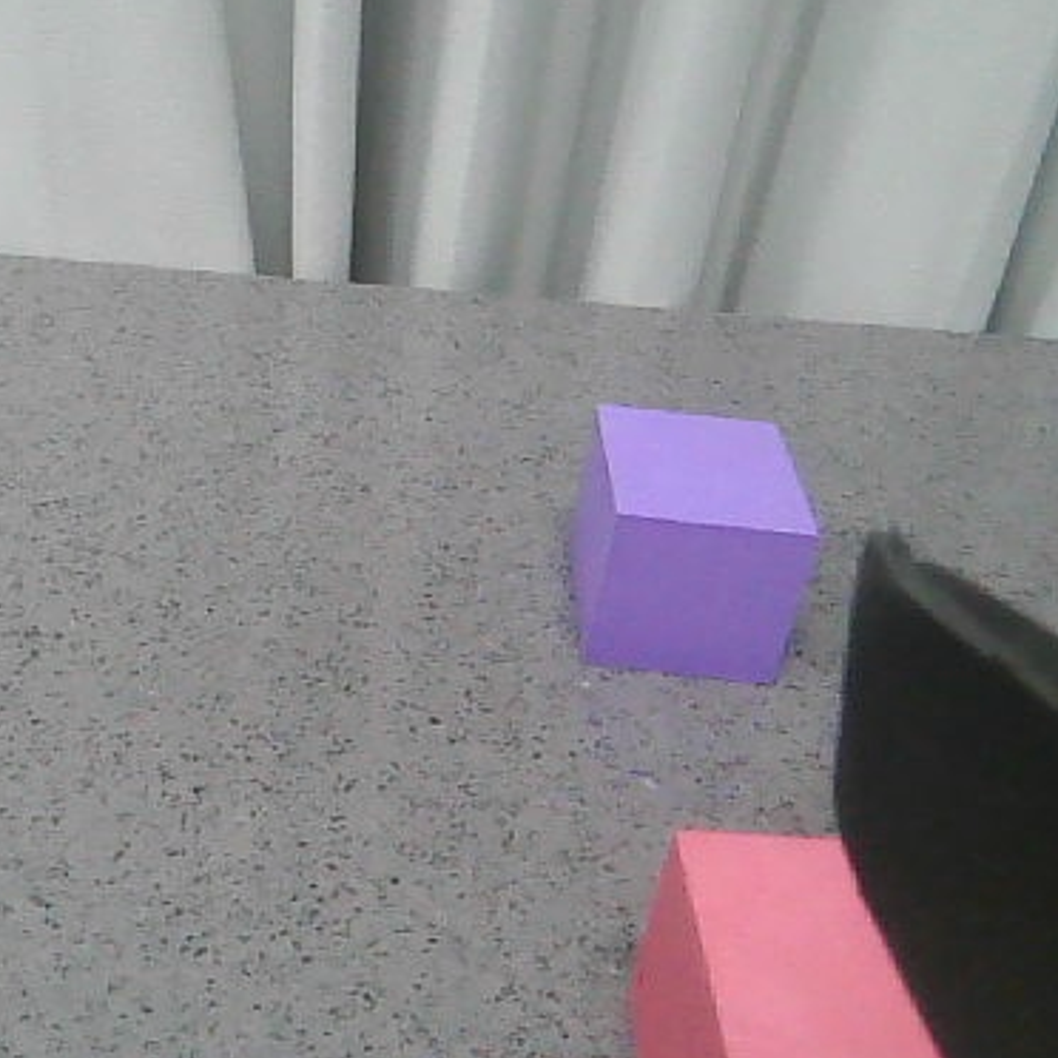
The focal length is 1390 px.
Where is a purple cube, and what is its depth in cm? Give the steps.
Pixel: (692, 553)
Edge pixels: (681, 671), (710, 417)
Apparent span = √((710 - 681)² + (671 - 417)²) = 256 px
True span ≈ 8.2 cm
Depth = focal length · true span / apparent span = 1390 · 8.2 / 256 = 44.5 cm
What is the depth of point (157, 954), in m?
0.340
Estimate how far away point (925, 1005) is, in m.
0.093
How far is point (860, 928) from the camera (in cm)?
29.4
